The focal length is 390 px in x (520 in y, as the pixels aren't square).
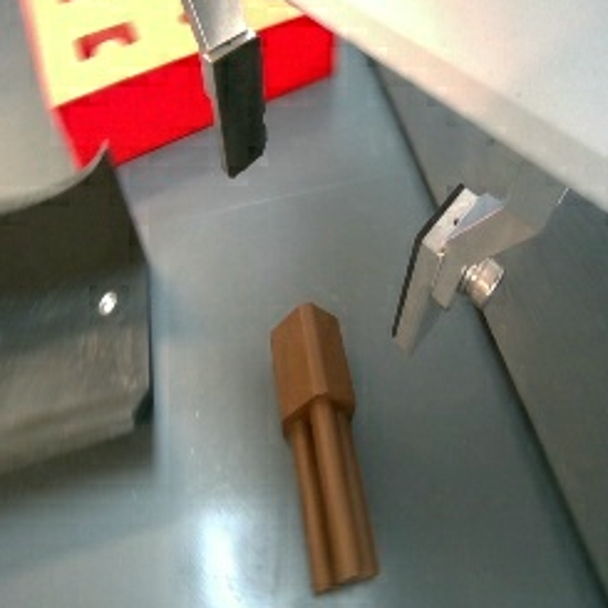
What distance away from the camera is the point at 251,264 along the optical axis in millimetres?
265

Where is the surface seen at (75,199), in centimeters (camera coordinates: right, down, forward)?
(-12.7, -4.3, 21.2)

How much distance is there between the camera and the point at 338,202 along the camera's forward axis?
29.2 centimetres

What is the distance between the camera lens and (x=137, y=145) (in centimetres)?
30.2

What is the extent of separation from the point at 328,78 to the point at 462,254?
294 mm

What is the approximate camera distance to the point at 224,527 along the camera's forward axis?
0.638 ft

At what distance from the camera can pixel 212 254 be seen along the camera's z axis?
10.54 inches

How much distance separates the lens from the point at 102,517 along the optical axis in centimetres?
19.5

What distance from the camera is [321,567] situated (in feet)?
0.569

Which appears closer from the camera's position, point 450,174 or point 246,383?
point 246,383

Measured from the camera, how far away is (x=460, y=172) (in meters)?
0.273

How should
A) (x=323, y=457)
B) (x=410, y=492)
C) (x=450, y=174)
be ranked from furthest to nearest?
1. (x=450, y=174)
2. (x=410, y=492)
3. (x=323, y=457)

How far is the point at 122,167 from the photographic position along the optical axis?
0.303 meters

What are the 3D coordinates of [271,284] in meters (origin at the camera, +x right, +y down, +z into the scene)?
(-0.022, -0.010, 0.258)

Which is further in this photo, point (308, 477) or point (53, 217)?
point (53, 217)

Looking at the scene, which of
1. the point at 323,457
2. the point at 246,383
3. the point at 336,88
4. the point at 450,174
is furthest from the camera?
the point at 336,88

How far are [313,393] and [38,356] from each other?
0.165 m

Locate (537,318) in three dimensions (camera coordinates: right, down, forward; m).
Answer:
(0.132, 0.006, 0.219)

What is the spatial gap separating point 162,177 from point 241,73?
0.191 m

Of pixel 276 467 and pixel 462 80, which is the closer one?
pixel 462 80

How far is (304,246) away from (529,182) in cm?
19.6

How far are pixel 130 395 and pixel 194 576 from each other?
7.8cm

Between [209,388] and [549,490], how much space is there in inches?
7.52
